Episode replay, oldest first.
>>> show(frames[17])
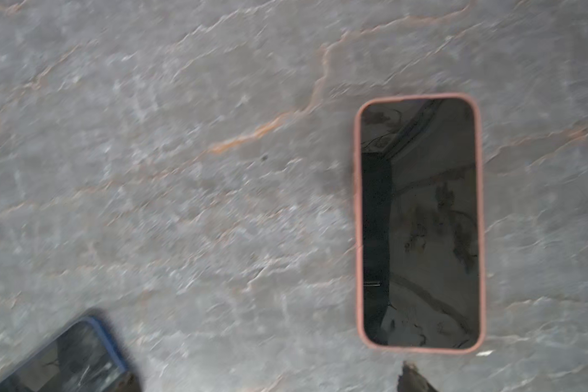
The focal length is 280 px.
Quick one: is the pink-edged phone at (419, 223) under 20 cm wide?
yes
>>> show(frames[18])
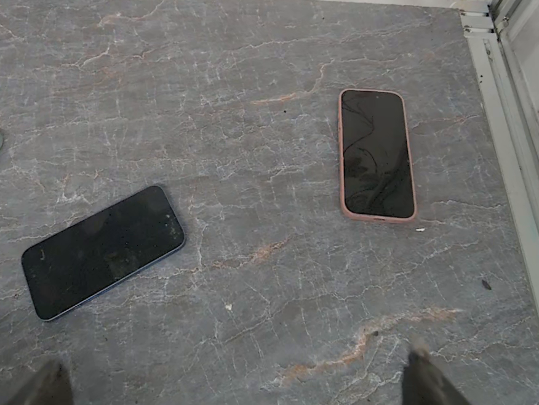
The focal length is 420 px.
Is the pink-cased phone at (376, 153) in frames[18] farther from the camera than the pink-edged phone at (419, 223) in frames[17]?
yes
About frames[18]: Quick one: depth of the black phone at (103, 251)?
about 40.0 cm
